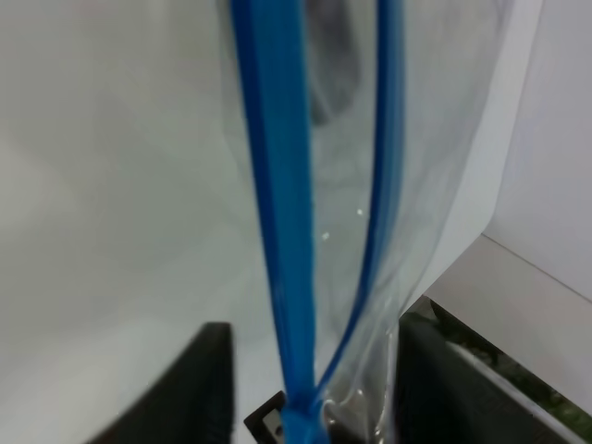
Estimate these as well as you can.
Please compute the straight-line distance between the spot at (x=112, y=64) and the spot at (x=171, y=46). (Unit: meters) No need to be exact. Use a full sentence.
The distance of the spot at (x=112, y=64) from the spot at (x=171, y=46) is about 0.02 m.
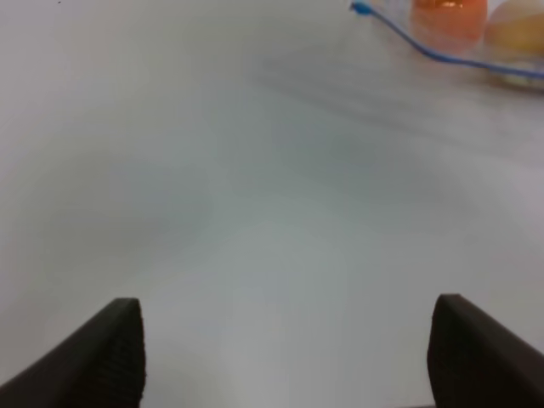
Please compute the straight-line distance between the spot at (x=489, y=72) and the spot at (x=20, y=133). (Unit: meters) No need to be exact. Use a full sentence.
The distance of the spot at (x=489, y=72) from the spot at (x=20, y=133) is about 0.45 m.
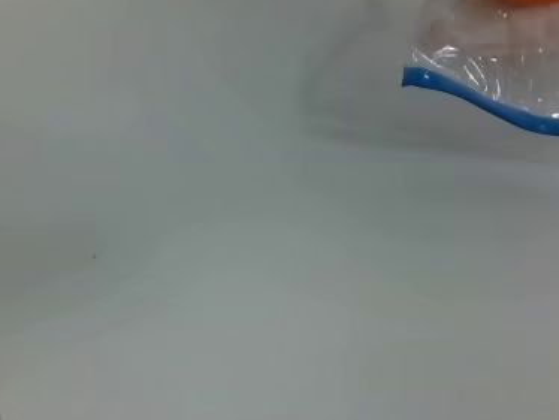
Please compute the straight-line distance between the spot at (x=250, y=248) and the spot at (x=73, y=375). (Unit: meters) No need to be exact. Use a full sentence.
The distance of the spot at (x=250, y=248) from the spot at (x=73, y=375) is about 0.10 m.
